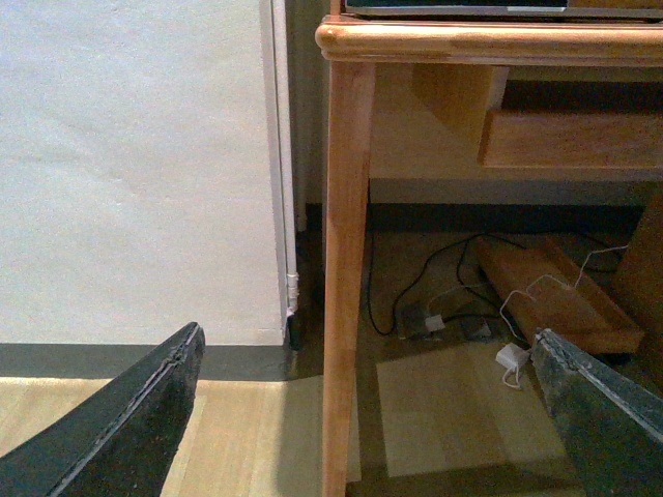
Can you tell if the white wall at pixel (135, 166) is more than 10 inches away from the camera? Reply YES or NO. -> YES
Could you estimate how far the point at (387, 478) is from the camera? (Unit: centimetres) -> approximately 77.7 centimetres
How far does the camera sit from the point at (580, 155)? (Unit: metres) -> approximately 0.349 metres
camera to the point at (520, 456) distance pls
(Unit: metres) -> approximately 0.816 metres
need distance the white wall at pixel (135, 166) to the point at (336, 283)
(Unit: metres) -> approximately 0.447 metres
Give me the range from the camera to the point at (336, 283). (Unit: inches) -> approximately 17.8 inches
